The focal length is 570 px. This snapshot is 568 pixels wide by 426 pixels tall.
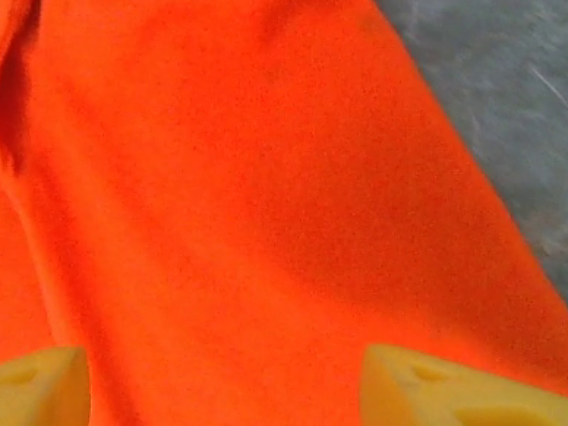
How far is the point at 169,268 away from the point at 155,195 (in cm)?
2.2

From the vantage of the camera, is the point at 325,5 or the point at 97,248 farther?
the point at 97,248

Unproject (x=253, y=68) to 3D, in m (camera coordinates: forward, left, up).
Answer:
(0.161, 0.009, 0.042)

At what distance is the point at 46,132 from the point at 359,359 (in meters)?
0.122

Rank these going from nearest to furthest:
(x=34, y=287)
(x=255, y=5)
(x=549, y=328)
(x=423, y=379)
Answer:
1. (x=423, y=379)
2. (x=549, y=328)
3. (x=255, y=5)
4. (x=34, y=287)

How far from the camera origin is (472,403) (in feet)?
0.249

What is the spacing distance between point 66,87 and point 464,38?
0.403 feet

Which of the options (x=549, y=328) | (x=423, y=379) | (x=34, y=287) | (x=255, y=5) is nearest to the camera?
(x=423, y=379)

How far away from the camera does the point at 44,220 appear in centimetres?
18.2

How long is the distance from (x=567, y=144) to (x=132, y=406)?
0.450ft

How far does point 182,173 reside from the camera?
0.552 ft

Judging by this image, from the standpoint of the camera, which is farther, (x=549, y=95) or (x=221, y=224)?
(x=221, y=224)

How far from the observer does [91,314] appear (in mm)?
176

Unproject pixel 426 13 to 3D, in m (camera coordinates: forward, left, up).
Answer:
(0.151, -0.038, 0.053)

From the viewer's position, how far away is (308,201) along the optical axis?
15.6 cm

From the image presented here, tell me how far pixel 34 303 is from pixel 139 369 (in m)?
0.047

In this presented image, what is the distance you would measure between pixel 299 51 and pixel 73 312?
10.5 cm

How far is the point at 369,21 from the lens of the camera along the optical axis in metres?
0.151

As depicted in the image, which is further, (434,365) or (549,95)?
(549,95)

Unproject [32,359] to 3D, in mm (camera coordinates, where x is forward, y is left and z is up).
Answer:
(83, 37, -22)

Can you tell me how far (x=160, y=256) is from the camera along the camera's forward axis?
6.68 inches

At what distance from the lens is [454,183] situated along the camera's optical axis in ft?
0.474

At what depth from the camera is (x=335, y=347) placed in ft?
0.505
